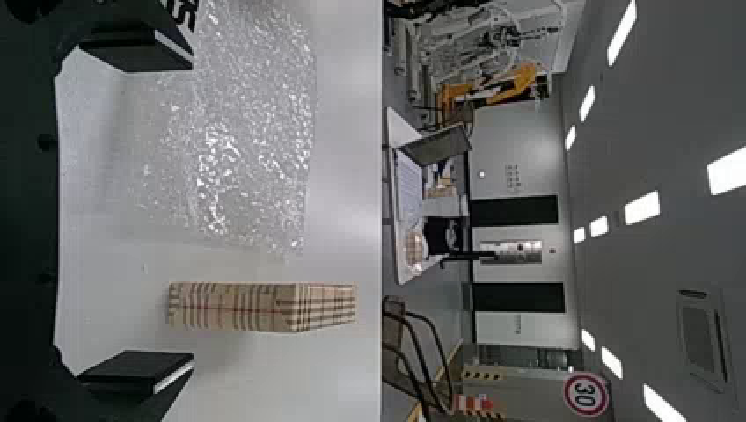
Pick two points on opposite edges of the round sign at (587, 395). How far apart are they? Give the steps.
Real size ≈ 45.6 cm
Edge pixels: (563, 395), (607, 395)
Size in pixels = 607 - 563 = 44 px
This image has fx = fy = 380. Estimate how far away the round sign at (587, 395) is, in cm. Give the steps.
Distance = focal length * real size / size in pixels = 380 * 45.6 / 44 = 393.8 cm
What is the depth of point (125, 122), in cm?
24.9
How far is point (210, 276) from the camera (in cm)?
31.2
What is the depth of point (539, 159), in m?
8.251
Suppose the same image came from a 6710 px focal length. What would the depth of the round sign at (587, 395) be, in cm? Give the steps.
Distance = focal length * real size / size in pixels = 6710 * 45.6 / 44 = 6954.0 cm
